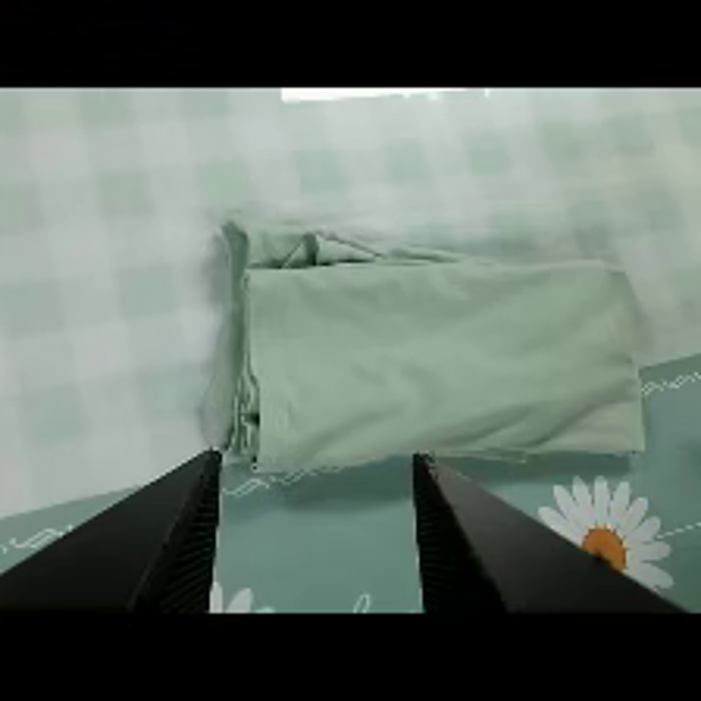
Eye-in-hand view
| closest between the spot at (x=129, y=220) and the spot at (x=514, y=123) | spot at (x=129, y=220) |
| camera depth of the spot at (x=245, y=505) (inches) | 20.5 |
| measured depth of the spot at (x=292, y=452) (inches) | 21.2 |
